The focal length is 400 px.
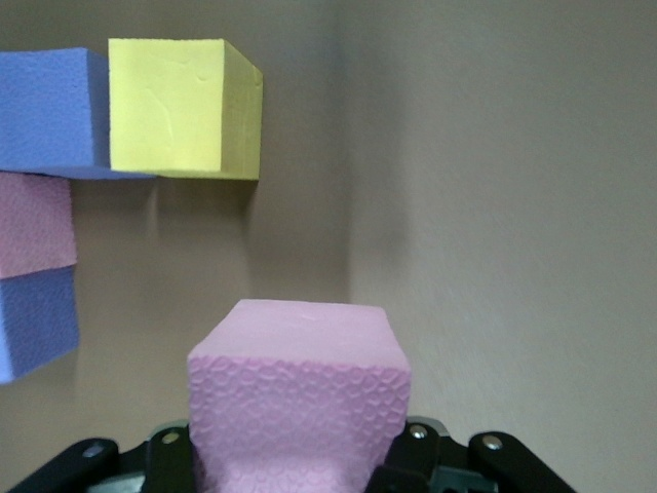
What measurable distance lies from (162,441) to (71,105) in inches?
6.95

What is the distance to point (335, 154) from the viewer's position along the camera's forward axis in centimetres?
24.3

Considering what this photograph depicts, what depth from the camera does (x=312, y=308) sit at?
0.151 meters

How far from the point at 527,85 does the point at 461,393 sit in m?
0.187

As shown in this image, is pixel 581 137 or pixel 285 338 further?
pixel 581 137

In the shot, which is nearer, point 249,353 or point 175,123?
point 249,353

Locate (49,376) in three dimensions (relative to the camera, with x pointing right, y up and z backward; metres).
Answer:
(-0.206, -0.094, -0.288)

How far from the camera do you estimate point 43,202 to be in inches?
9.77

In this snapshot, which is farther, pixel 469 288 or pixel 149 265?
pixel 149 265

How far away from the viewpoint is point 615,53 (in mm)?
217

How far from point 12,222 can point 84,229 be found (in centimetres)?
4.7

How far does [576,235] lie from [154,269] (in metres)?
0.265

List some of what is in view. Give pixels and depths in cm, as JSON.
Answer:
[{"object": "pink block", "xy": [298, 379], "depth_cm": 10.5}, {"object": "yellow block", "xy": [169, 103], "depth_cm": 19.3}]

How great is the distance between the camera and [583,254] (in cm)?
22.9

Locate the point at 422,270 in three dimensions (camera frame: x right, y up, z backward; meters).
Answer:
(0.056, -0.014, -0.243)

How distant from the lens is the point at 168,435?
113 mm

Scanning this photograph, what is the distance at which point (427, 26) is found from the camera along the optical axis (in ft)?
0.750

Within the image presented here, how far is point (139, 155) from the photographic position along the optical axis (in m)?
0.197
